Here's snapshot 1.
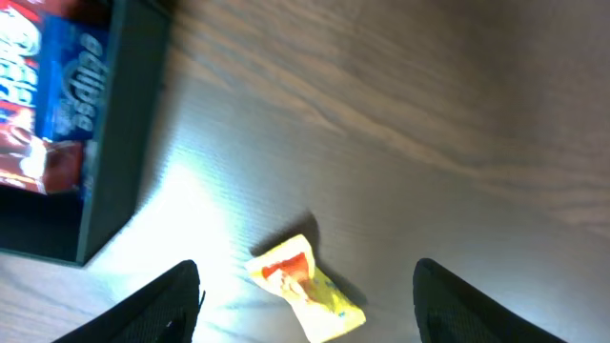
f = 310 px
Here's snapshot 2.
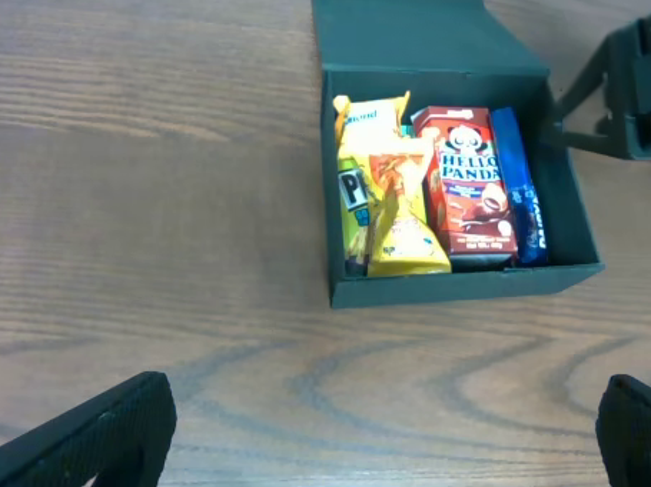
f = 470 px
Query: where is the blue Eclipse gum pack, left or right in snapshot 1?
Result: left
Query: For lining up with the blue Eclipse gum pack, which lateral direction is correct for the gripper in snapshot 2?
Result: right
